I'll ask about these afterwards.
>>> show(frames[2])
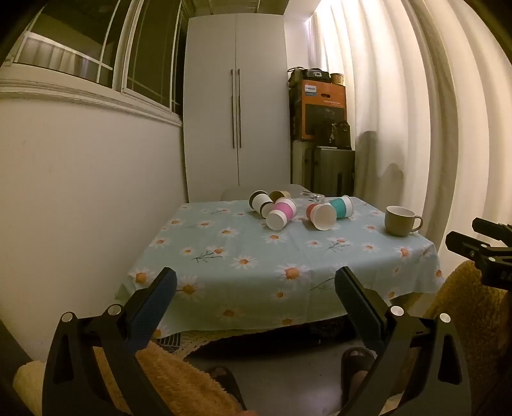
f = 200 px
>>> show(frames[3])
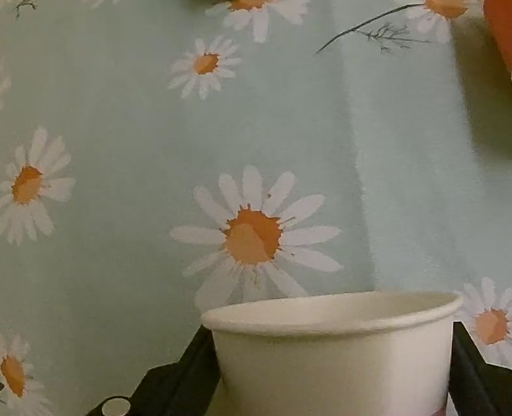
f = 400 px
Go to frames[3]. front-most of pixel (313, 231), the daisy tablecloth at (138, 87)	Pixel (313, 231).
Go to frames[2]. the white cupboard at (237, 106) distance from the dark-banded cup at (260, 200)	137.0 cm.
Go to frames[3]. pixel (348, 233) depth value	15.3 cm.
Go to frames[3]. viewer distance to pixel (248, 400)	8.6 cm.
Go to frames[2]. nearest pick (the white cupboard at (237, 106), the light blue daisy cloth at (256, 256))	The light blue daisy cloth.
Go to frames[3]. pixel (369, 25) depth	17.9 cm.
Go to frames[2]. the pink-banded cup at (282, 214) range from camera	53.0 cm.
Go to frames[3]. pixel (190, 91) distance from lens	18.7 cm.
